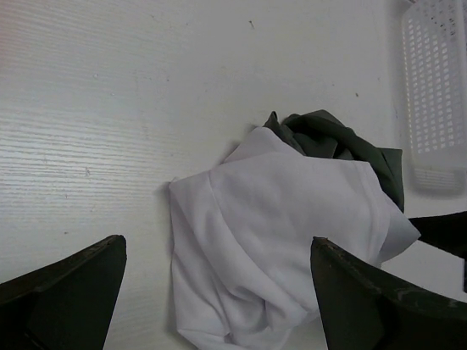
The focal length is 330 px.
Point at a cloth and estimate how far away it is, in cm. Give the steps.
Position in the image: (247, 216)
Edges: (175, 305), (369, 166)
Apparent span = √((369 − 175)² + (305 − 166)²) = 239 px
Actual span ≈ 21.0 cm
Depth = focal length × actual span ÷ apparent span = 330 × 21.0 ÷ 239 = 29.0 cm
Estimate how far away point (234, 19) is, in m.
0.373
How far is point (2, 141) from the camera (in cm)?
24.2
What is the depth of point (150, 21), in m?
0.314
